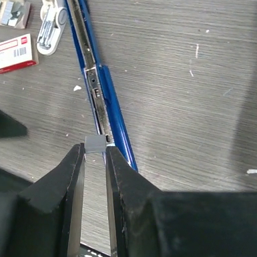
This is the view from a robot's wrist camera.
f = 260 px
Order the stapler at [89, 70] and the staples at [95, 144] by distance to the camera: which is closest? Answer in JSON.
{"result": "staples"}
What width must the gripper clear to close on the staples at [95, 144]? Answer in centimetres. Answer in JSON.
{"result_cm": 1.4}
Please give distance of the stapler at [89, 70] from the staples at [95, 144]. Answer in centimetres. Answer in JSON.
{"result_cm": 17.8}
